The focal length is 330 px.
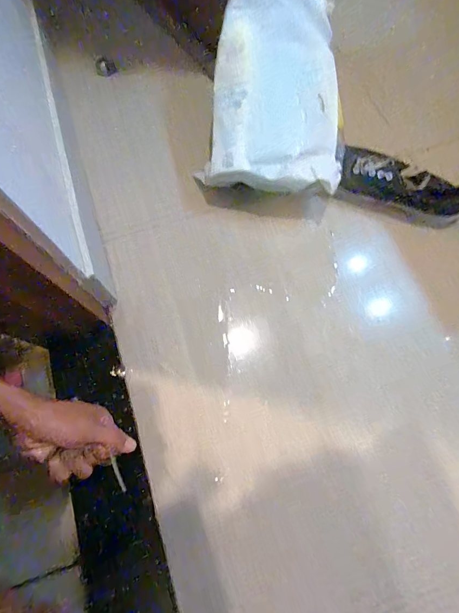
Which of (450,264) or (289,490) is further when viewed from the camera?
(450,264)

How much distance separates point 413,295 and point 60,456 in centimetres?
63.6

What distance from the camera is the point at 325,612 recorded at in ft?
1.44

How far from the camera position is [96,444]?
1.248ft

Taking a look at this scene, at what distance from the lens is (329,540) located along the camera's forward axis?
47.0cm

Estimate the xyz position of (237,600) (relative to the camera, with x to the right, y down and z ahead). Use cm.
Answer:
(0.9, 35.9, 44.3)

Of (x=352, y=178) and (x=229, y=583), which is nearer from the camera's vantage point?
(x=229, y=583)

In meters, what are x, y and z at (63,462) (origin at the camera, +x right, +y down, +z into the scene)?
(-0.180, 0.167, 0.369)

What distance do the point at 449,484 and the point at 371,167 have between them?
0.52m

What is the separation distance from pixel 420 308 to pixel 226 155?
461 millimetres

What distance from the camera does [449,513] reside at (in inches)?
21.11

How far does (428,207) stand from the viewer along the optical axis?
596 mm

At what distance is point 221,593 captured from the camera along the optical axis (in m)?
0.45

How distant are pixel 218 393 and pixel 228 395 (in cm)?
1.4

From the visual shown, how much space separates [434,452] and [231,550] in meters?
0.37

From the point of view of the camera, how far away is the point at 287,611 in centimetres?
43.7

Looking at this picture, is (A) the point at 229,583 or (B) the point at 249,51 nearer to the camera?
(A) the point at 229,583

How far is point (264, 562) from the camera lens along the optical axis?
1.505ft

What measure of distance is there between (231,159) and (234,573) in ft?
1.88

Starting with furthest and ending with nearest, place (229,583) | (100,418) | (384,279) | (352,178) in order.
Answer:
(384,279) > (352,178) > (229,583) > (100,418)

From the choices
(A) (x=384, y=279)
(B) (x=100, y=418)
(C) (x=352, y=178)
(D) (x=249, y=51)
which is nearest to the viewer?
(B) (x=100, y=418)

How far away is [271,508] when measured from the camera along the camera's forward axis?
0.48 metres

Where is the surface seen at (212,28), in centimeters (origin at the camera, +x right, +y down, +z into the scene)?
(-2.5, -41.8, 47.2)
